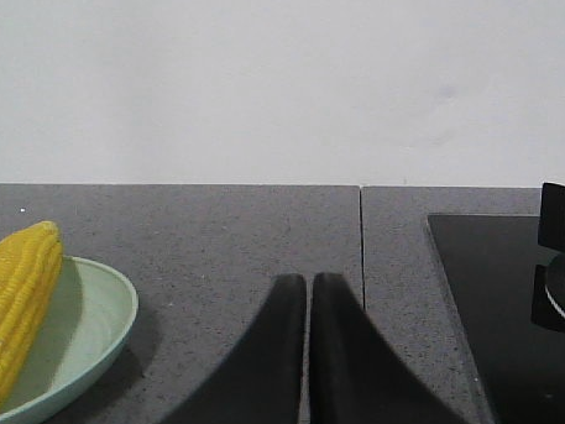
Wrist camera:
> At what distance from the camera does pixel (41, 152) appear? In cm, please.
68.3 centimeters
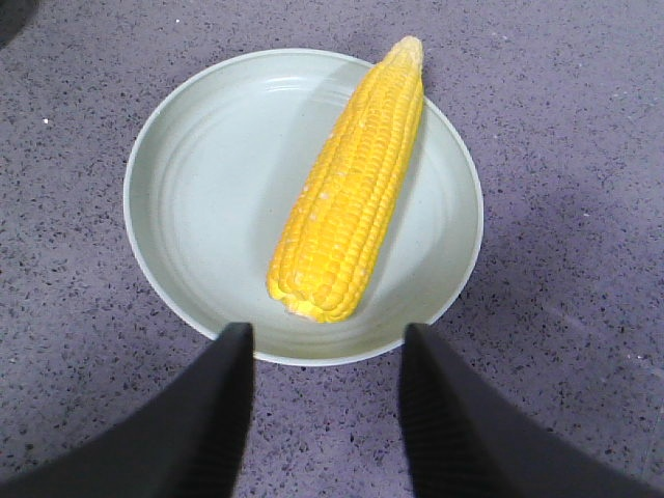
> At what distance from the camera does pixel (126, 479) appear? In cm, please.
6.0 centimeters
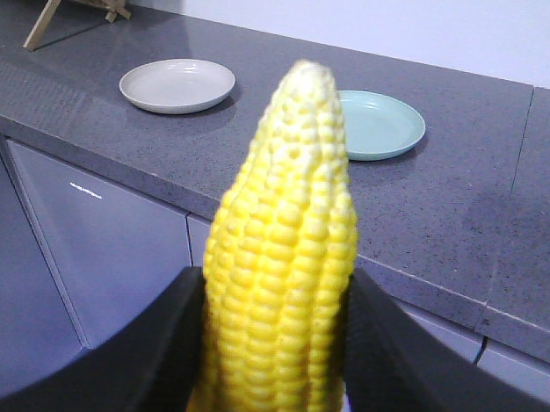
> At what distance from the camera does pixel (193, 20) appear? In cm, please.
114.3 centimeters
